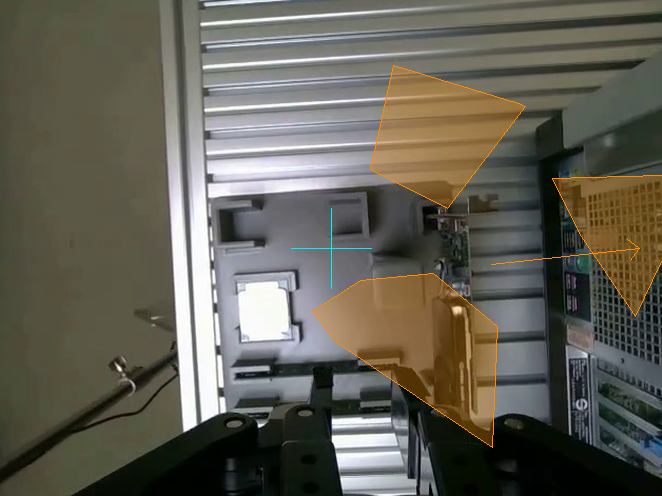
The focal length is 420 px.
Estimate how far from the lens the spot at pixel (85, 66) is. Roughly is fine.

127 cm

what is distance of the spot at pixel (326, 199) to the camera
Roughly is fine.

34 cm

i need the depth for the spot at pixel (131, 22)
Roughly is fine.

126 cm

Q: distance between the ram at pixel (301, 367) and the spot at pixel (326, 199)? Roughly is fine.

15 cm

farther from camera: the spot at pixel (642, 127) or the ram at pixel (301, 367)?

the ram at pixel (301, 367)

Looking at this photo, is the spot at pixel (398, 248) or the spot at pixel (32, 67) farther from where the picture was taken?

the spot at pixel (32, 67)

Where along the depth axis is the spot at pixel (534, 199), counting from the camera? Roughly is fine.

37 cm

